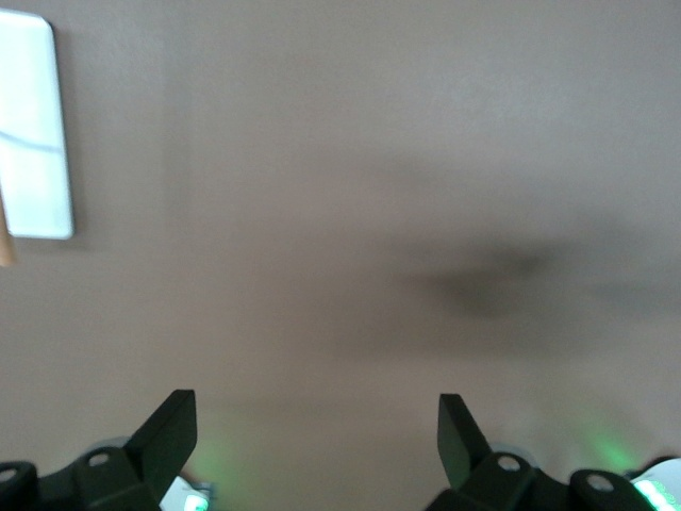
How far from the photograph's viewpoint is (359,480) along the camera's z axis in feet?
2.44

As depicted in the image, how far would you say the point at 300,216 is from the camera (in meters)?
0.55

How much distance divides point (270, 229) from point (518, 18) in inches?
16.18

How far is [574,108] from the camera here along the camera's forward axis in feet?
1.85

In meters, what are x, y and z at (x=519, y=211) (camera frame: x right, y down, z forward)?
(0.259, -0.072, 0.606)

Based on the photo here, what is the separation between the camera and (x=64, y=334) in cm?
55.6

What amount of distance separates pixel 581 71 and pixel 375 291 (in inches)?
16.07

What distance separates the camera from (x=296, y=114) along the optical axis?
1.662 feet

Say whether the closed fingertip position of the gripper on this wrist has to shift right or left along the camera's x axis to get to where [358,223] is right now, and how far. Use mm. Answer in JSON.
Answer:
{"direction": "right", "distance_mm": 30}

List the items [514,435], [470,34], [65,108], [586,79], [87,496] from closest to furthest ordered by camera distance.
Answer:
[87,496]
[65,108]
[470,34]
[586,79]
[514,435]

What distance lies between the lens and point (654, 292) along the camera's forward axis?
702 mm

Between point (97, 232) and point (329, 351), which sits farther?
point (329, 351)

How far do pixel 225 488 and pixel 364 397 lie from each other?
28.8 centimetres

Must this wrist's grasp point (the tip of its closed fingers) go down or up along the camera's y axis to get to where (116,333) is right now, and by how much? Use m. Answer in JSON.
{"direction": "down", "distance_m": 0.040}

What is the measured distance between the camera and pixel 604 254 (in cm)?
65.8

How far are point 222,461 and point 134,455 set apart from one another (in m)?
0.64

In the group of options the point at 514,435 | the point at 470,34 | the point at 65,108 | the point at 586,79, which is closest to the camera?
the point at 65,108

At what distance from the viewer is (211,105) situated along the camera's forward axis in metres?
0.49

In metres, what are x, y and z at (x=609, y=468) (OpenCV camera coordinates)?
(0.552, 0.435, 0.851)

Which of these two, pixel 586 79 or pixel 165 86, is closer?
pixel 165 86

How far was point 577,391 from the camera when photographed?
0.76 m

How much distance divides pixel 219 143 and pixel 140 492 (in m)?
0.47

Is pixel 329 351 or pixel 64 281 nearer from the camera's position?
pixel 64 281

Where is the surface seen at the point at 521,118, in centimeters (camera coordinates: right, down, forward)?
(24.2, -19.2, 55.6)

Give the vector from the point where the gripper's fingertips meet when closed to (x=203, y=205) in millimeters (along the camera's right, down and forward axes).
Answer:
(-169, -131, 363)

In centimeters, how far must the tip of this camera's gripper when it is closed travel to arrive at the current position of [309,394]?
51.9
